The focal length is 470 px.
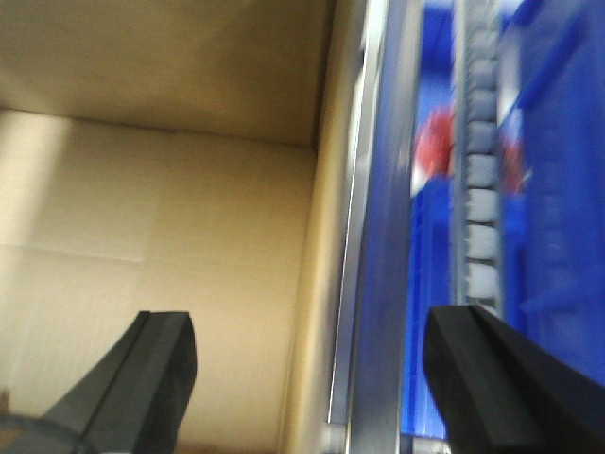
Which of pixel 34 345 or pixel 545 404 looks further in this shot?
pixel 34 345

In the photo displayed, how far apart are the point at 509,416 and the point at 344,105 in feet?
0.579

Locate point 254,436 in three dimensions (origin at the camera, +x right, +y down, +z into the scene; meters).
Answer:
(-0.033, 0.157, 0.326)

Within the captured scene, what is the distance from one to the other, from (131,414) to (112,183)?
34.7cm

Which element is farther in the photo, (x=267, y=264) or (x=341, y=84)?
(x=267, y=264)

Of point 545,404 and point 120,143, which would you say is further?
point 120,143

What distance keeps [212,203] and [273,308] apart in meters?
0.101

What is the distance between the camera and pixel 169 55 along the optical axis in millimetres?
318

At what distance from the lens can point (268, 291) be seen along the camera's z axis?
14.28 inches

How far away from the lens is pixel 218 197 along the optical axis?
391mm

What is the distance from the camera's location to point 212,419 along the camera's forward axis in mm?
327

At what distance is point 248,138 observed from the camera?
40.8 cm

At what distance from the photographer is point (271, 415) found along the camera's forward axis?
331 millimetres

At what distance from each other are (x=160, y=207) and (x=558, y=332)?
319mm

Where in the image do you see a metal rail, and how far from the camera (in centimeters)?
(378, 235), 36.2 centimeters

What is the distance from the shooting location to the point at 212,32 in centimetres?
29.5

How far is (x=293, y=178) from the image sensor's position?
400mm

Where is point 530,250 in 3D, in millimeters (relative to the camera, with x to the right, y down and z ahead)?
(196, 34, 402)
